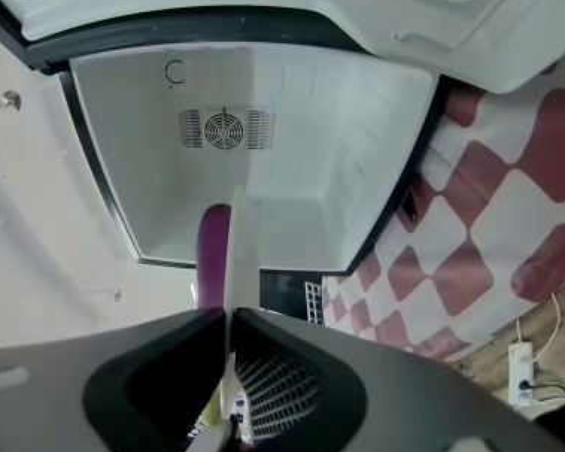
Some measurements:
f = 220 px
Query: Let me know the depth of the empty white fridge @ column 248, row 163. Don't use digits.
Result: five hundred thirteen millimetres
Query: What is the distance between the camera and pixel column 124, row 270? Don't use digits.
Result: three thousand thirty-five millimetres
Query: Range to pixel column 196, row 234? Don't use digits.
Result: four hundred sixty-five millimetres
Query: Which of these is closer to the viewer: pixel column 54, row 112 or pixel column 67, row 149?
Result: pixel column 54, row 112
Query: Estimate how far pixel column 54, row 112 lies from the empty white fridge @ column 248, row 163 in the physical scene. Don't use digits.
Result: three thousand one hundred seventy-nine millimetres
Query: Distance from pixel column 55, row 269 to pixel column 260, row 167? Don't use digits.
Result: three thousand five hundred sixty-four millimetres
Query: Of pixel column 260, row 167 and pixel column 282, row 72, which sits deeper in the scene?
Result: pixel column 260, row 167
